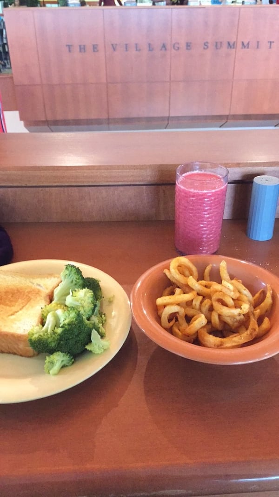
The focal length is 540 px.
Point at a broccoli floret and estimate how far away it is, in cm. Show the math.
Position in the image: (61, 333)
Endpoints: (29, 341), (92, 325)
Span in the image = √((92 − 29)² + (341 − 325)²) = 65 px
Real span ≈ 6.5 cm
Depth = focal length × real span ÷ span in the image = 540 × 6.5 ÷ 65 = 54.0 cm
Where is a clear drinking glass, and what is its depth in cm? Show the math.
Position in the image: (199, 207)
Endpoints: (195, 253), (203, 162)
Span in the image = √((203 − 195)² + (253 − 162)²) = 91 px
Real span ≈ 11.9 cm
Depth = focal length × real span ÷ span in the image = 540 × 11.9 ÷ 91 = 70.6 cm
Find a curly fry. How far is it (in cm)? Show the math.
Position in the image: (229, 339)
Endpoints: (200, 342), (257, 331)
Span in the image = √((257 − 200)² + (342 − 331)²) = 58 px
Real span ≈ 5.7 cm
Depth = focal length × real span ÷ span in the image = 540 × 5.7 ÷ 58 = 53.1 cm
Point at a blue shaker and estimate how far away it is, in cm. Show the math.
Position in the image: (262, 207)
Endpoints: (258, 240), (267, 176)
Span in the image = √((267 − 258)² + (240 − 176)²) = 65 px
Real span ≈ 8.9 cm
Depth = focal length × real span ÷ span in the image = 540 × 8.9 ÷ 65 = 73.9 cm
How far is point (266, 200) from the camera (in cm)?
72.0
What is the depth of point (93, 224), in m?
0.807
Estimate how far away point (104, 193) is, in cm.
79.4
